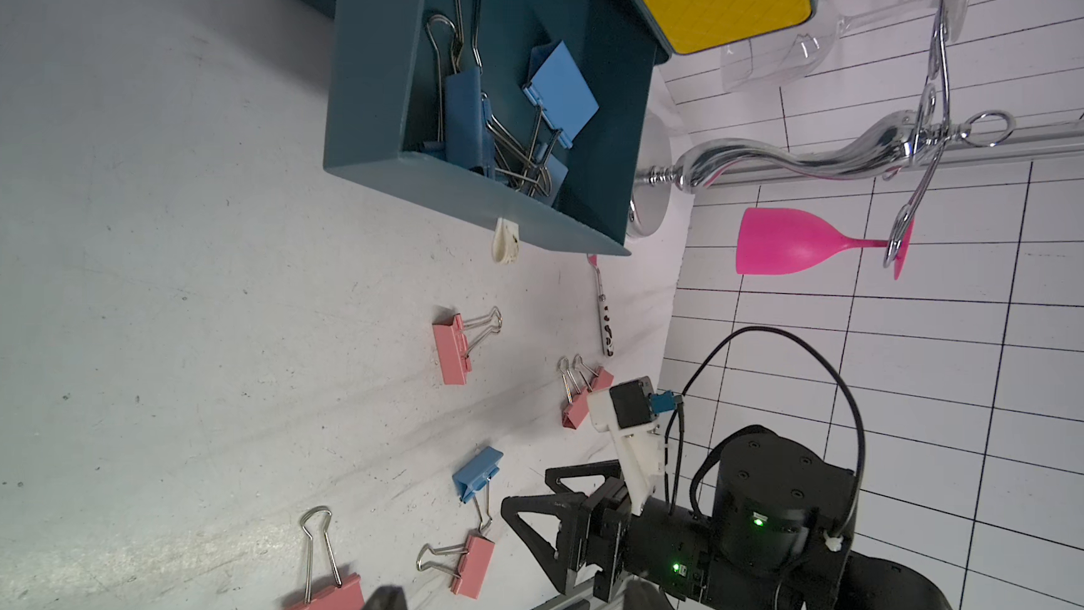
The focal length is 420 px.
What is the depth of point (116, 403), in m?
0.199
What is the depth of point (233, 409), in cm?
23.8
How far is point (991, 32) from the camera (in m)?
0.463
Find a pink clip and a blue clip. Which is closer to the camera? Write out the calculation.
Pink clip: at (455, 350), depth ~ 34.4 cm
Blue clip: at (472, 478), depth ~ 39.4 cm
Compare the depths: 34.4 < 39.4
Closer to the camera: pink clip
